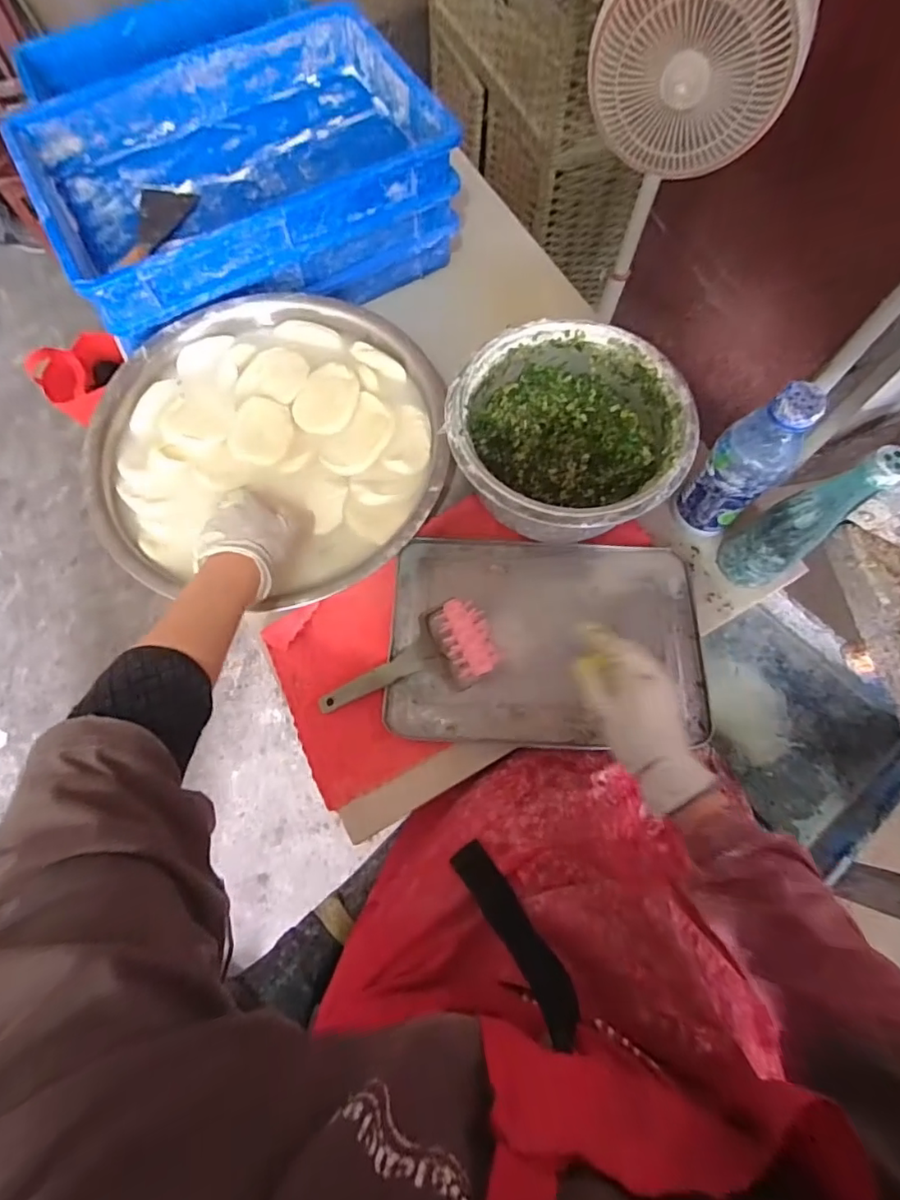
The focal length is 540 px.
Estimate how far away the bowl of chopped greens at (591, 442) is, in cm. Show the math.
Endpoints: (443, 430), (699, 430)
Real span: about 28.4 cm
Span in pixels = 699 - 443 = 256 px
Distance = focal length * real span / span in pixels = 540 * 28.4 / 256 = 59.9 cm
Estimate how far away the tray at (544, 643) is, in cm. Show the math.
Endpoints: (390, 645), (702, 653)
Real span: about 34.4 cm
Span in pixels = sqrt((702 - 390)^2 + (653 - 645)^2) = 312 px
Distance = focal length * real span / span in pixels = 540 * 34.4 / 312 = 59.5 cm
